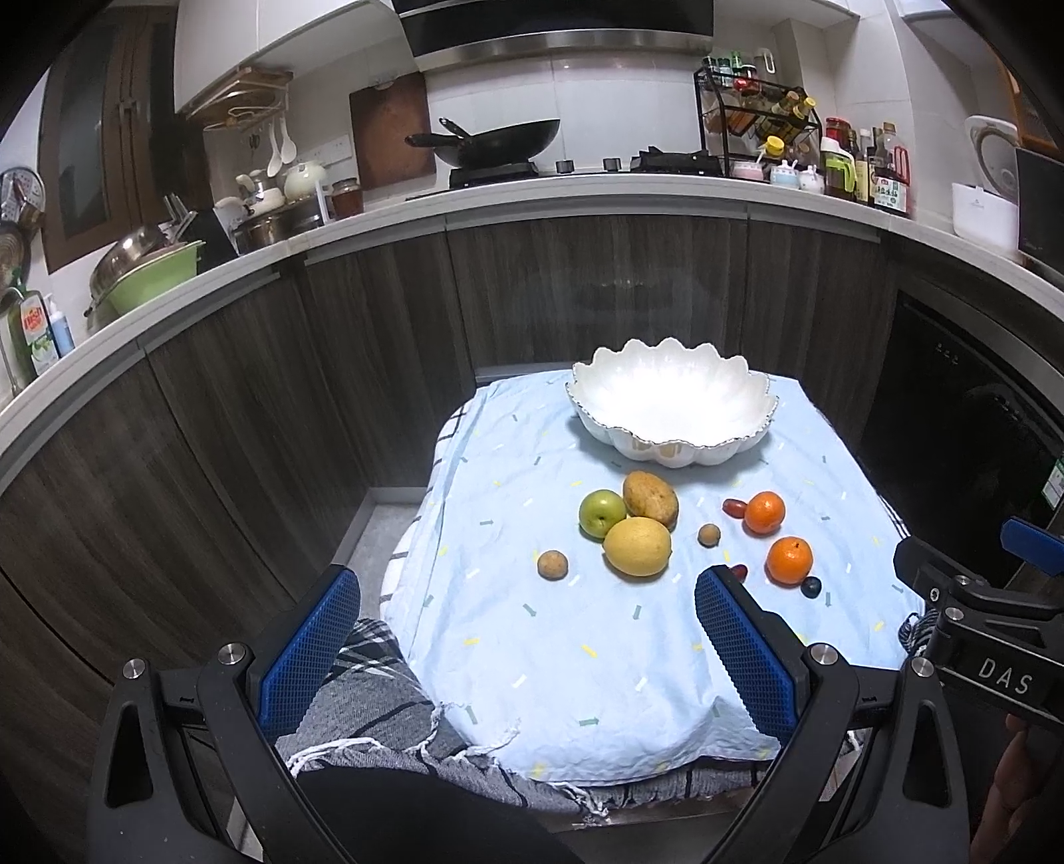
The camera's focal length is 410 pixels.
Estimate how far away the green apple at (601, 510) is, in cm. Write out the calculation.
Real size ≈ 4.9 cm
Endpoints: (581, 530), (618, 495)
Apparent size = sqrt((618 - 581)^2 + (530 - 495)^2) = 51 px
Distance = focal length * real size / apparent size = 410 * 4.9 / 51 = 39.4 cm
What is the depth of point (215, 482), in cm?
55.9
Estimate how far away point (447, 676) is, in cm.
28.9
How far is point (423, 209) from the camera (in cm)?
64.3
